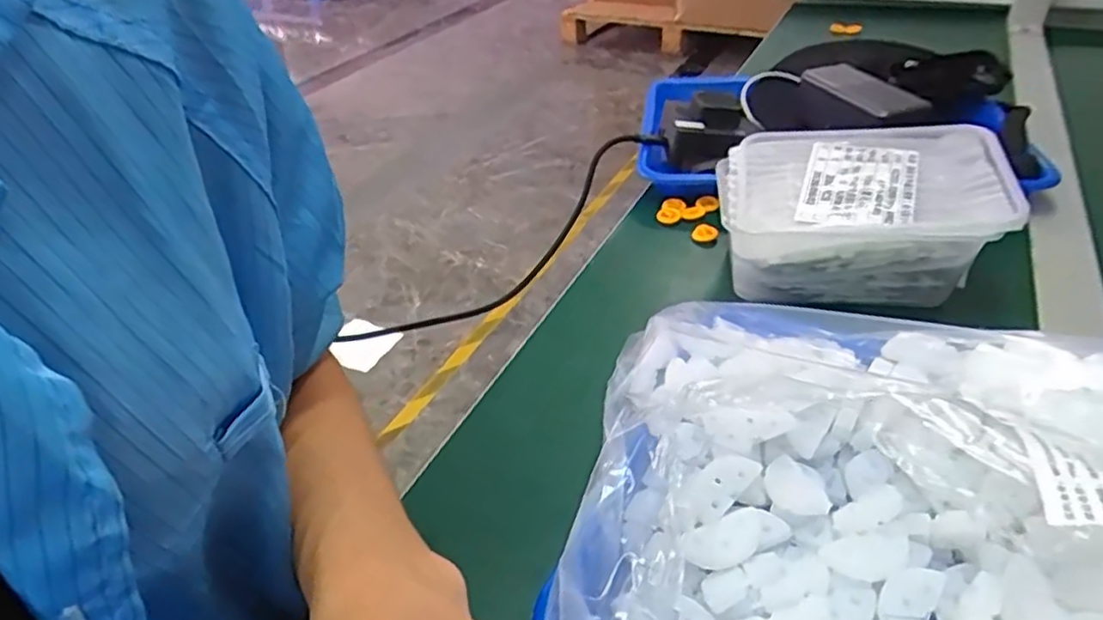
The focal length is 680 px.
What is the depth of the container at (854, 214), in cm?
48.0
